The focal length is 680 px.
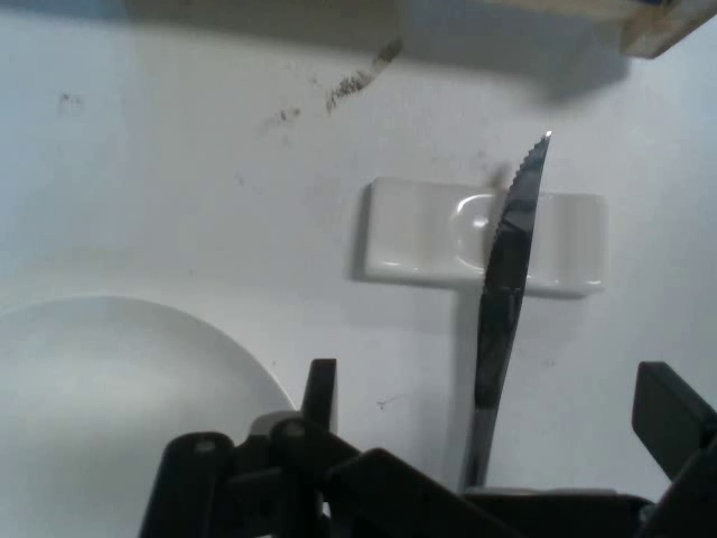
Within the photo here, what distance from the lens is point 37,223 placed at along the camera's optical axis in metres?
0.297

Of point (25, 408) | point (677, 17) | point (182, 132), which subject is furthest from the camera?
point (182, 132)

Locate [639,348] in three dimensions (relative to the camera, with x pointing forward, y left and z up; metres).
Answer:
(0.303, -0.124, -0.036)

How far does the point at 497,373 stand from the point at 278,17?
7.35 inches

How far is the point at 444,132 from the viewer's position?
0.307m

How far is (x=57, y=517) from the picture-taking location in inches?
11.01

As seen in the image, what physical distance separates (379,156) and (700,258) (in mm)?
152

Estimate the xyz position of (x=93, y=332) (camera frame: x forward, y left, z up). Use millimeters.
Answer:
(276, 107, -26)

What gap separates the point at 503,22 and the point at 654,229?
0.116m

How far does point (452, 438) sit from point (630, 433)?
0.079 metres

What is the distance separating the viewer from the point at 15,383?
0.273m

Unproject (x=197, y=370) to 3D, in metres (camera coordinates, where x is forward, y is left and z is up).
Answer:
(0.286, 0.068, -0.043)

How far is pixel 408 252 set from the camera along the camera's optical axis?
28.4cm

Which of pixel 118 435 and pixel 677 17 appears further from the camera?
pixel 118 435

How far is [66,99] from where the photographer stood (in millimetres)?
302

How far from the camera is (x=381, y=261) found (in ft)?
0.926

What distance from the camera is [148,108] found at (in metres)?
0.303

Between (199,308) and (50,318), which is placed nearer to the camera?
(50,318)

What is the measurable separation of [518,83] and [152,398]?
213 millimetres

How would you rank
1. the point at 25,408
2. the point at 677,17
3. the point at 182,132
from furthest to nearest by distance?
1. the point at 182,132
2. the point at 25,408
3. the point at 677,17

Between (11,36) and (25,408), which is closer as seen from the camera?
(25,408)

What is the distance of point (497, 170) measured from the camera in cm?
30.7

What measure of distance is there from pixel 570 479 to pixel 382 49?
0.684ft
